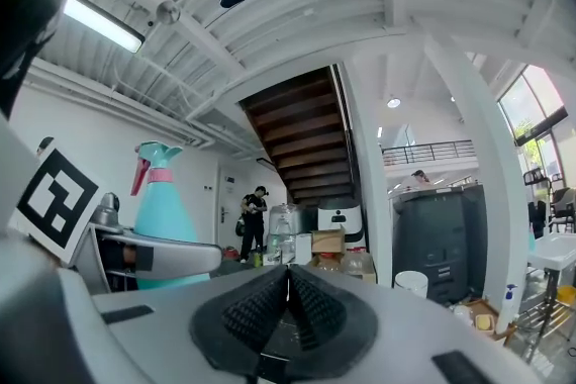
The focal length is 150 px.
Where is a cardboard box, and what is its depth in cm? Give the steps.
Position in the image: (327, 242)
Opposite edges: (312, 241), (344, 241)
Span in pixels = 344 - 312 = 32 px
Real span ~ 31.5 cm
Distance = focal length * real span / span in pixels = 150 * 31.5 / 32 = 147.7 cm
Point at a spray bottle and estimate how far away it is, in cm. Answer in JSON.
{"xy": [162, 218], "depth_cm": 13.3}
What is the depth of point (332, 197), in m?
2.89
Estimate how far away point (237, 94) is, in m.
1.59
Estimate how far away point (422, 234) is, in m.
0.88
